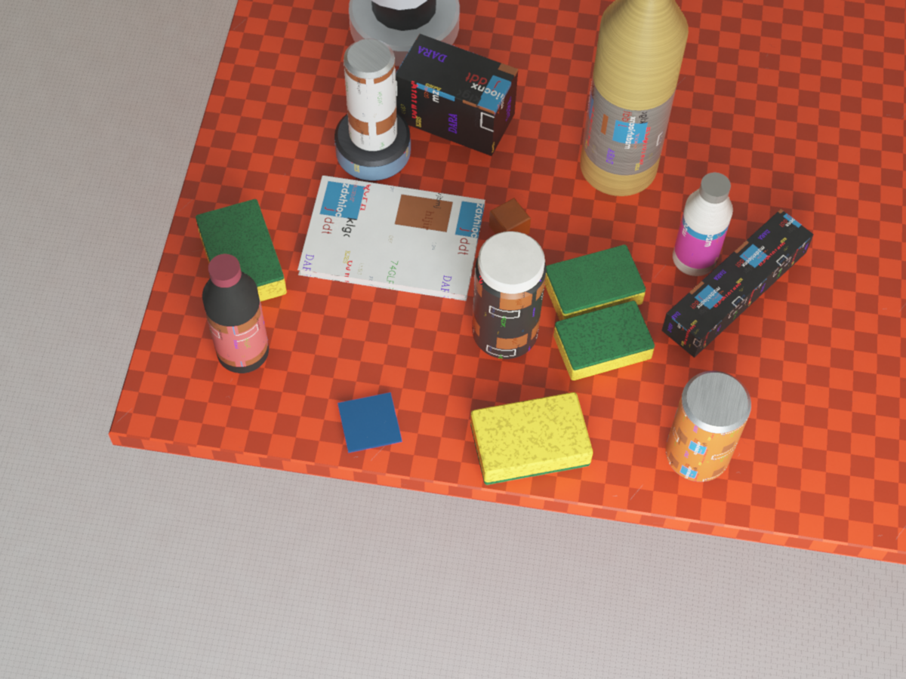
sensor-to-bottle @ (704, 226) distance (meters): 1.6
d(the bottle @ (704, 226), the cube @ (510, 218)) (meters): 0.2
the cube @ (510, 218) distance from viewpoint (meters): 1.6
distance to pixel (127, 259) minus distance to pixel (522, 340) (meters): 1.0
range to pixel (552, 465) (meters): 1.5
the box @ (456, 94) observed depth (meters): 1.6
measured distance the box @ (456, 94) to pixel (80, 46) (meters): 1.4
